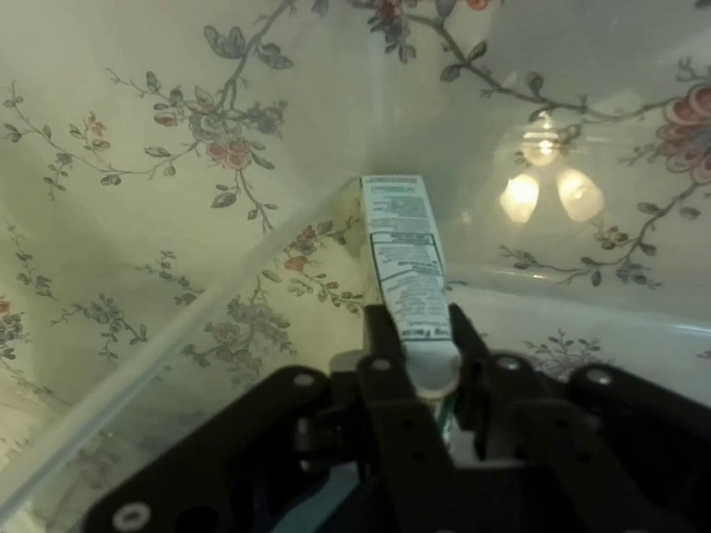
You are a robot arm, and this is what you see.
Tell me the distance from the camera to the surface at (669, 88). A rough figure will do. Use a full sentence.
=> The surface at (669, 88) lies at roughly 18cm from the camera.
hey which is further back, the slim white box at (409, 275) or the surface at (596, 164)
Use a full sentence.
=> Of the slim white box at (409, 275) and the surface at (596, 164), the one farther from the camera is the surface at (596, 164).
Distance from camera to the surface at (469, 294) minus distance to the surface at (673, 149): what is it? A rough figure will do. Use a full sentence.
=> With the surface at (673, 149) set to zero depth, the surface at (469, 294) sits at 5cm.
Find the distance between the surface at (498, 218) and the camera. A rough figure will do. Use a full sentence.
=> The estimated depth of the surface at (498, 218) from the camera is 22cm.
